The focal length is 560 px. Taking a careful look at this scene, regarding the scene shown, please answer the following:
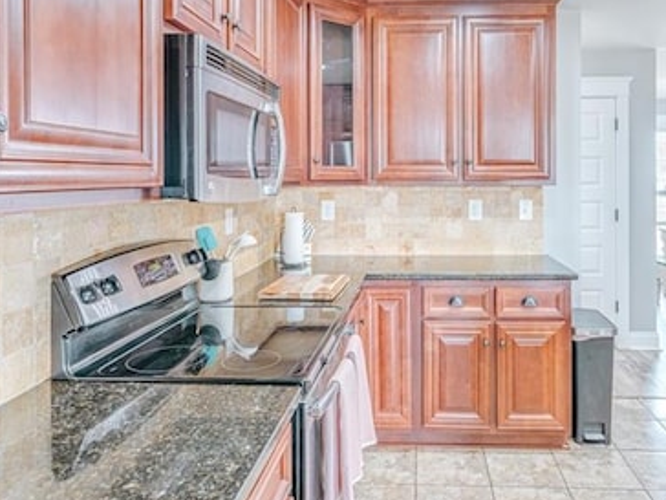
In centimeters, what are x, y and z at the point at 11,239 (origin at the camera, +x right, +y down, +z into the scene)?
(-69, -3, 133)

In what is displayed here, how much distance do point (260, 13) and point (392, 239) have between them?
1641 mm

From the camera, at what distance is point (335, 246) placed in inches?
136

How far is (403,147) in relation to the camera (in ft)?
10.1

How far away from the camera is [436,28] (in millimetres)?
3007

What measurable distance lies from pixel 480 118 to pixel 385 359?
4.58ft

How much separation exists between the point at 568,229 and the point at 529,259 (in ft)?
1.28

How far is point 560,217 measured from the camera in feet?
10.8

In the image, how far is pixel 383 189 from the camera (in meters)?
3.38

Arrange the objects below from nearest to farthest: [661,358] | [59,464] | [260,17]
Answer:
[59,464] < [260,17] < [661,358]

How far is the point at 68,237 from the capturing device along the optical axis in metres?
1.52

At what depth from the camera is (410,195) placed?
11.0 feet

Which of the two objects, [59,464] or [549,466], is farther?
[549,466]

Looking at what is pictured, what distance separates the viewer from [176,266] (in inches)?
74.9

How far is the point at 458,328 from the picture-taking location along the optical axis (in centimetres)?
283

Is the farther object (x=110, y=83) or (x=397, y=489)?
(x=397, y=489)

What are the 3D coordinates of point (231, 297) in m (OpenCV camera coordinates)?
(-0.38, 0.17, 2.26)

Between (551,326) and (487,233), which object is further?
(487,233)

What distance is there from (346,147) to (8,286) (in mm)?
2031

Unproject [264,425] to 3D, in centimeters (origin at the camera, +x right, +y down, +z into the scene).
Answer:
(-12, 33, 114)

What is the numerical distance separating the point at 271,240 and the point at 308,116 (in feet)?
2.47

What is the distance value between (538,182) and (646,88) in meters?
2.13

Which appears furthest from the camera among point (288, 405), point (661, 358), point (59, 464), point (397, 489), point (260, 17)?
point (661, 358)
